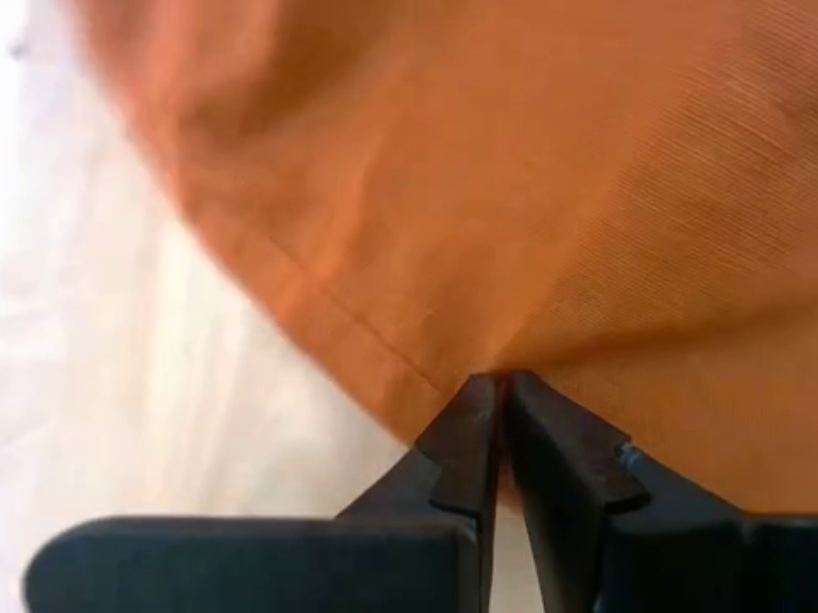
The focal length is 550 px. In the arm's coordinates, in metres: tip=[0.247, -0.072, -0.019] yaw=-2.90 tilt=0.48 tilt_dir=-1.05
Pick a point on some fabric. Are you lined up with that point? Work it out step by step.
Fabric: pixel (633, 196)
Spot straight below the gripper: (496, 407)
Gap right in the image ≈ 0.025 m
Gap up in the image ≈ 0.038 m
Image right, in the arm's axes = (cos(yaw), sin(yaw)) = (cos(-2.90), sin(-2.90)) = (-0.971, -0.239)
Image up, in the arm's axes = (-sin(yaw), cos(yaw)) = (0.239, -0.971)
Move = gap right · image right + gap up · image up = 0.025 · (-0.971, -0.239) + 0.038 · (0.239, -0.971) = (-0.015, -0.043) m
Target = tip + move = (0.247, -0.072) + (-0.015, -0.043) = (0.232, -0.115) m
Length of the move = √((-0.015)² + (-0.043)²) = 0.046 m
Lined up (within 0.02 m)? 0.046 ≥ 0.02, so no
